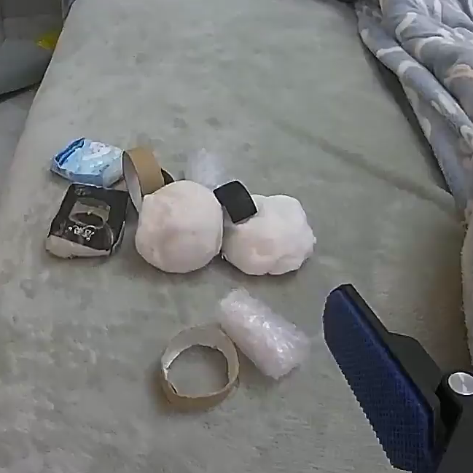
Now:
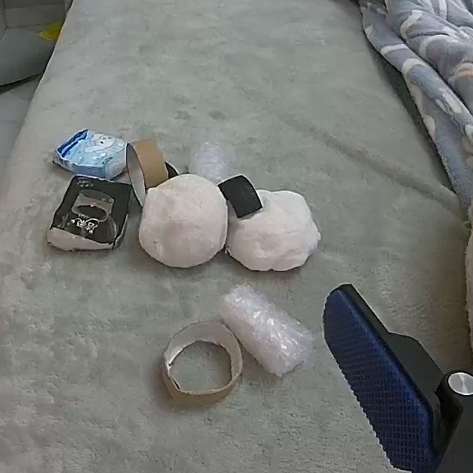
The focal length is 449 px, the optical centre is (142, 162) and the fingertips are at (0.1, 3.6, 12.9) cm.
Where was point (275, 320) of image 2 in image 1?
[271, 324]
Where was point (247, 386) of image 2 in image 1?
[244, 390]
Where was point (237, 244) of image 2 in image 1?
[233, 249]
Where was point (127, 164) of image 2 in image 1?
[123, 171]
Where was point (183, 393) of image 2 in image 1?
[180, 398]
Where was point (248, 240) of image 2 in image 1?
[244, 245]
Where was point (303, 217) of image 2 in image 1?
[298, 221]
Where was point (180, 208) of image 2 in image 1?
[176, 215]
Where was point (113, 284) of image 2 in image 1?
[111, 291]
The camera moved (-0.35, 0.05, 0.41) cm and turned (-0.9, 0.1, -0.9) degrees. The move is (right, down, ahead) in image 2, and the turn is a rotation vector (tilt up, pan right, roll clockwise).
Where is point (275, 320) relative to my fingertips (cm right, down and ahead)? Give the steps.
Same point in image 1: (271, 324)
Lens distortion: too large to triangulate
Estimated depth ≈ 24.5 cm
Right of the camera ≈ 7.9 cm
Down from the camera ≈ 9.4 cm
From the fingertips = (right, down, depth) - fingertips = (7.9, 9.4, 24.5) - (0.1, 3.6, 12.9) = (7.8, 5.8, 11.6) cm
Between the fingers? no
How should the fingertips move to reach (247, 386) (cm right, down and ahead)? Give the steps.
Same point in image 1: (244, 390)
Lens distortion: too large to triangulate
Estimated depth ≈ 24.0 cm
Right of the camera ≈ 6.3 cm
Down from the camera ≈ 13.5 cm
From the fingertips = (right, down, depth) - fingertips = (6.3, 13.5, 24.0) - (0.1, 3.6, 12.9) = (6.2, 9.9, 11.1) cm
Between the fingers? no
